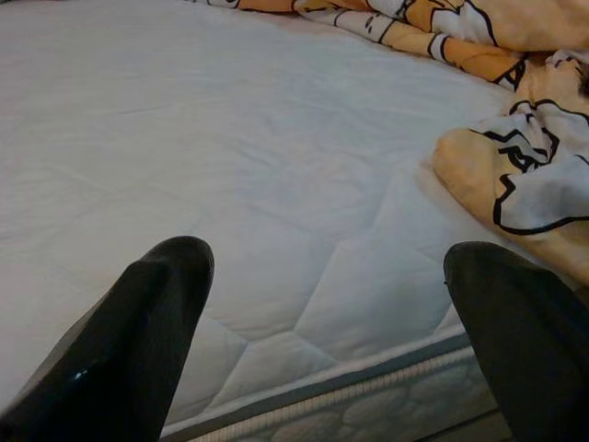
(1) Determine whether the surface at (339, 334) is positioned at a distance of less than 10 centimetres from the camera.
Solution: no
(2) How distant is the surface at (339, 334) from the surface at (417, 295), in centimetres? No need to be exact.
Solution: roughly 7 centimetres
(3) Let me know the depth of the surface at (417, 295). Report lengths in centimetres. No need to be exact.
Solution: roughly 31 centimetres
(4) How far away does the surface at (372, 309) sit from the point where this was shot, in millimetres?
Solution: roughly 298 millimetres
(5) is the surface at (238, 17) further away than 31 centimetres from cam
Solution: yes
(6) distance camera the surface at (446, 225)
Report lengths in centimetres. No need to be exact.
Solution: roughly 33 centimetres
